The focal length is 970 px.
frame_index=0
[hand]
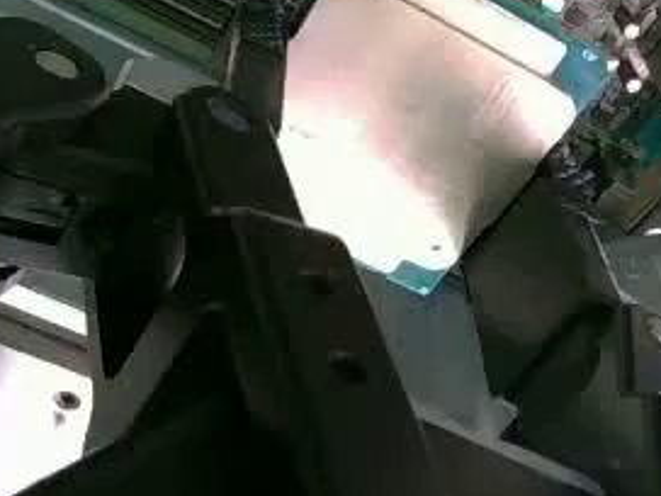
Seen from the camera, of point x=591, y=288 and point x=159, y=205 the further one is point x=591, y=288.
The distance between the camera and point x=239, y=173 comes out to 10.0 cm.
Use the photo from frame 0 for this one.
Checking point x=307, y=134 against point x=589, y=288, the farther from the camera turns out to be point x=307, y=134.
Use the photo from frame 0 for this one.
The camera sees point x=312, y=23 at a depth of 14.2 cm.
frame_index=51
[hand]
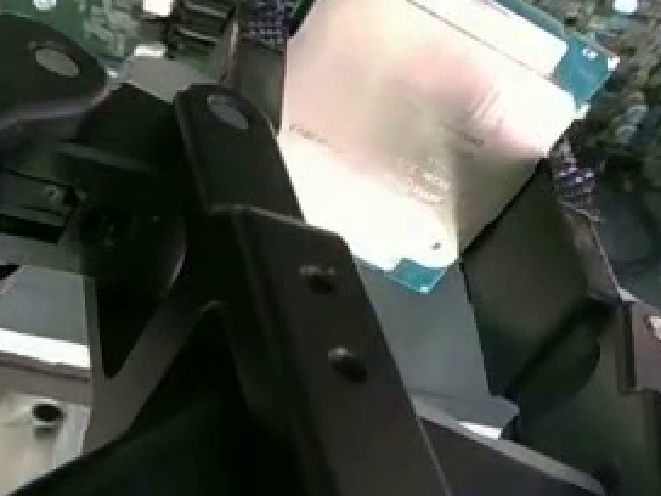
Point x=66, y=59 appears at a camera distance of 10.4 cm.
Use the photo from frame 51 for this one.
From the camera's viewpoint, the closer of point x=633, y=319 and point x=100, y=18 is point x=633, y=319.
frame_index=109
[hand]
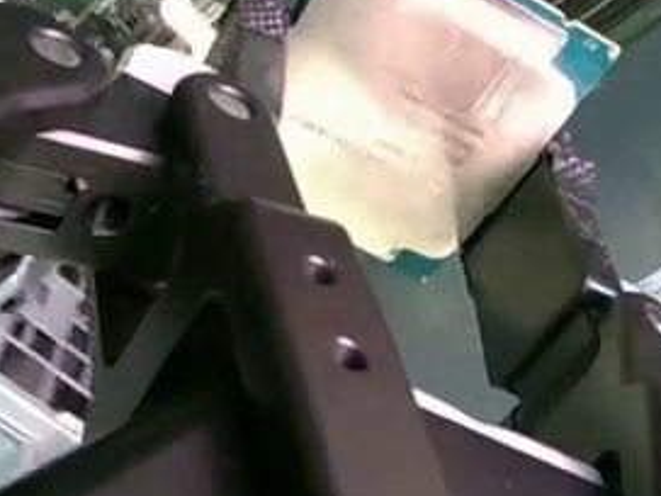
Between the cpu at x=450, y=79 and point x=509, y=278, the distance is 3.1 cm.
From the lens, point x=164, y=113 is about 11.3 cm away.
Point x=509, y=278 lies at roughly 14.4 cm from the camera.
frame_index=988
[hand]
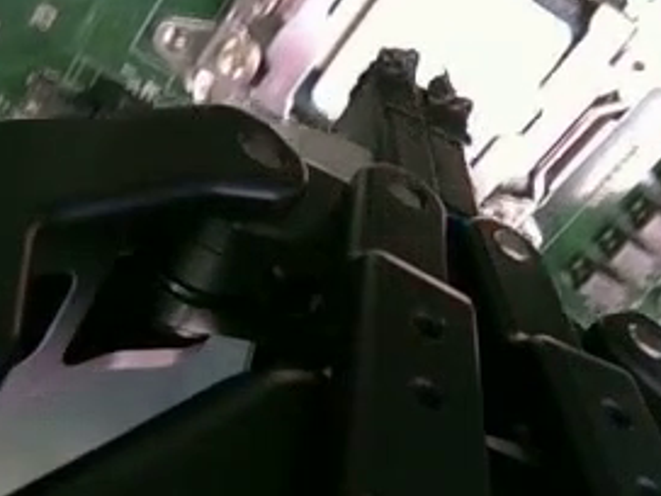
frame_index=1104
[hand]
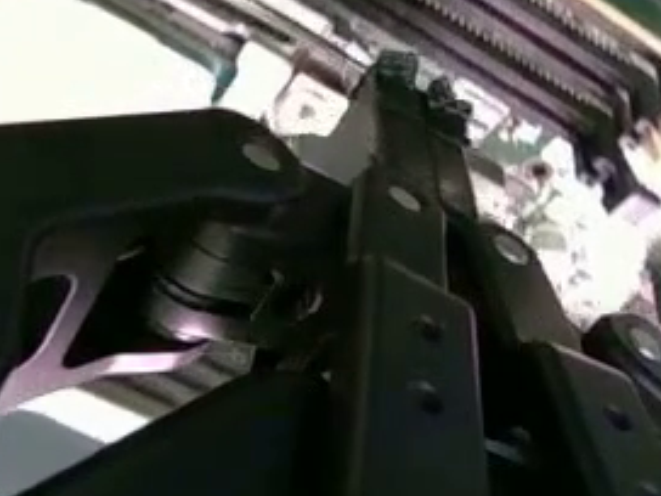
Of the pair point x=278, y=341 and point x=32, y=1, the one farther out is point x=32, y=1.
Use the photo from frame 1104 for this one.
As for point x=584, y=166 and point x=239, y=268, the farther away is point x=584, y=166.
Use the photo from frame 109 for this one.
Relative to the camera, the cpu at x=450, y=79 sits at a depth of 13.9 cm.
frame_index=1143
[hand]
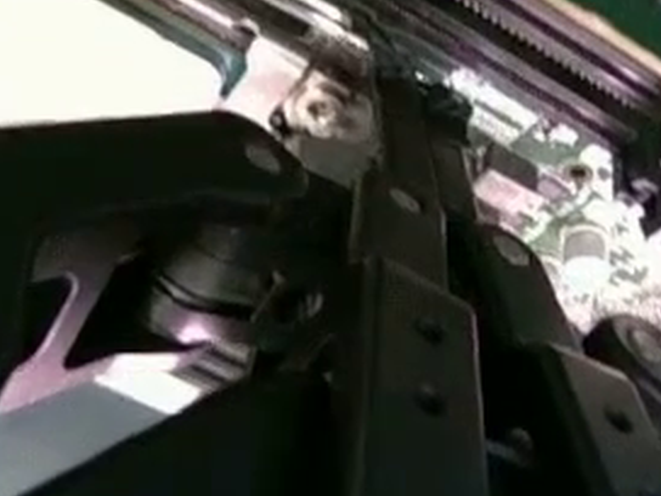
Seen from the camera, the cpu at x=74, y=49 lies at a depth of 15.1 cm.
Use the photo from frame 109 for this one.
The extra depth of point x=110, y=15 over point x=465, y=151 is 17.0 cm.
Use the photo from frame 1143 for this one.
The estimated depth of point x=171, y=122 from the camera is 11.2 cm.
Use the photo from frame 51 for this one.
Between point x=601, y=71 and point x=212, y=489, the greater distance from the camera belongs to point x=601, y=71.
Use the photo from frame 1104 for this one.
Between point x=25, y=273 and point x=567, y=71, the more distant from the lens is point x=567, y=71.
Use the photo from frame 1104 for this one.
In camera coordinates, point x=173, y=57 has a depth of 16.0 cm.
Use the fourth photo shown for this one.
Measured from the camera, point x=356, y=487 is 7.0 cm away.
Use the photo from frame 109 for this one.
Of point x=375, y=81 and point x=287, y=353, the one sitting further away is point x=375, y=81.
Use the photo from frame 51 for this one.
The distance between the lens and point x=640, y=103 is 34.4 cm.
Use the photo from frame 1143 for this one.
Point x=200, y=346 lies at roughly 11.2 cm from the camera.
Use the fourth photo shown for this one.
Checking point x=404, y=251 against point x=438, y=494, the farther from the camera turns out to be point x=404, y=251.
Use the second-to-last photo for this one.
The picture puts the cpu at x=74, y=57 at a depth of 16.1 cm.
